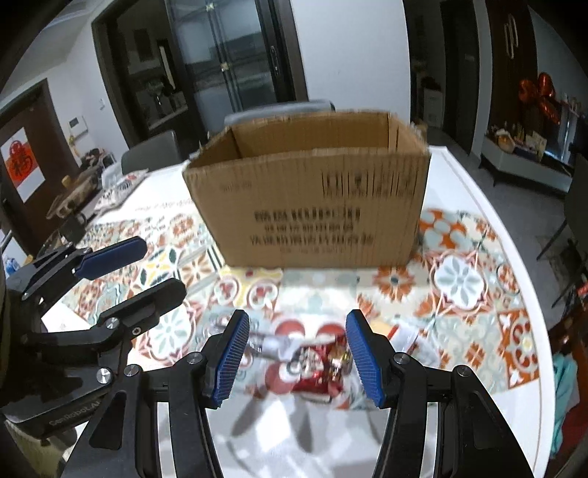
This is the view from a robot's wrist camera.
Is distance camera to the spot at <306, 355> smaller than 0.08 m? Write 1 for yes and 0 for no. 0
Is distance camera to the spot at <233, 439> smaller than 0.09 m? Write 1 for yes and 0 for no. 0
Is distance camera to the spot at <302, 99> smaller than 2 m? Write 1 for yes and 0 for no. 1
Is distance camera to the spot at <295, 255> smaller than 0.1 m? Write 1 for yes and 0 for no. 0
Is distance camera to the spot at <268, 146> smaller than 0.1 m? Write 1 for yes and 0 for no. 0
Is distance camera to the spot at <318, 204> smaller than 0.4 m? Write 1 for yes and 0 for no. 1
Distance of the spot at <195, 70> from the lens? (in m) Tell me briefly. The estimated depth of the spot at <195, 70> from the camera is 1.044 m.
